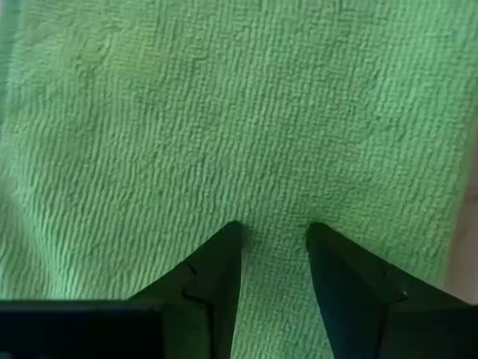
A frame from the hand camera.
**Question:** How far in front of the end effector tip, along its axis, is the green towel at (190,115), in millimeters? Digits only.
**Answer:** 6

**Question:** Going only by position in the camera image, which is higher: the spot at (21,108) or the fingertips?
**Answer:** the spot at (21,108)

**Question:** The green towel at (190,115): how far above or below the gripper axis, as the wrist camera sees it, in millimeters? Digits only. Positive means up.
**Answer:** +41

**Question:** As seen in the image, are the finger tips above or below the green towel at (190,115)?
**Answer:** below

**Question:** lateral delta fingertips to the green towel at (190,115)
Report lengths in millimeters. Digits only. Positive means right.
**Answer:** -29

